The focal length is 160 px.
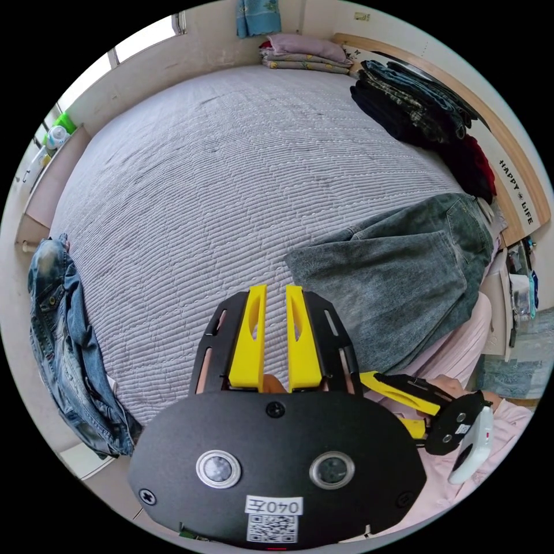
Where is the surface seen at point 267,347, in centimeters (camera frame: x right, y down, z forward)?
(-1.8, 9.6, 22.5)

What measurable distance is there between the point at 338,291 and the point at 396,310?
0.105 metres

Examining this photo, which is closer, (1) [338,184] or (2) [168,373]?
(2) [168,373]

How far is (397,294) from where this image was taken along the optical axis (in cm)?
22.0

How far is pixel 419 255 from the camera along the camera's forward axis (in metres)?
0.237

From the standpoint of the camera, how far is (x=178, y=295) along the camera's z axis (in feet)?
0.769

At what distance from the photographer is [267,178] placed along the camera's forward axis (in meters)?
0.292

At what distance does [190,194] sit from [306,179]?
0.244 metres

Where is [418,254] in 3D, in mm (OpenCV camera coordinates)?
(261, -51, 237)

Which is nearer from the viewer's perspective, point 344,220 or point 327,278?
point 327,278

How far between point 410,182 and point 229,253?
0.522 m

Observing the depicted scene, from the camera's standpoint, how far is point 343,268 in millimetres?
222

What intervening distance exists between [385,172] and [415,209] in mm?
153

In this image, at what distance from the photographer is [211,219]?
0.874 feet

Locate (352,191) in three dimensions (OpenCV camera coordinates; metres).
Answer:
(0.155, -0.191, 0.294)

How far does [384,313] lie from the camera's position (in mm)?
210

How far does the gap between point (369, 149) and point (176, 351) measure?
679 millimetres

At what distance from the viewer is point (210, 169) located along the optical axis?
29.6cm

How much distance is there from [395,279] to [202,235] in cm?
33.5

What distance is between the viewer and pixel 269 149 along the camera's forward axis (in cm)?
31.6

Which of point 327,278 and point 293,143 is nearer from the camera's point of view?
point 327,278
